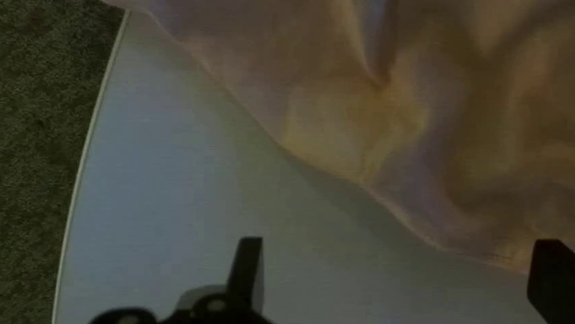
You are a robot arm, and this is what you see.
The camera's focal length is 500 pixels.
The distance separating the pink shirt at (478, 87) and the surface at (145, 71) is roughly 0.126 metres.
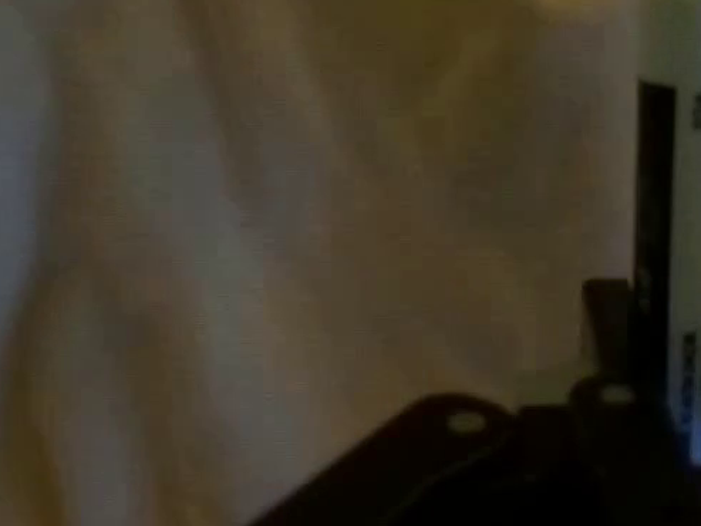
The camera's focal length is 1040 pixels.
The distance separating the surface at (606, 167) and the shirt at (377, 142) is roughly 0.046 metres.
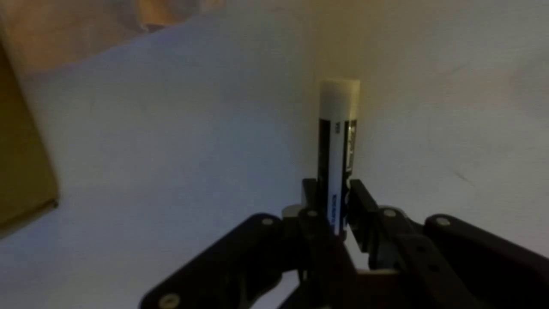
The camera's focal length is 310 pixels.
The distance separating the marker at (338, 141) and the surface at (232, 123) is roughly 0.072 metres.
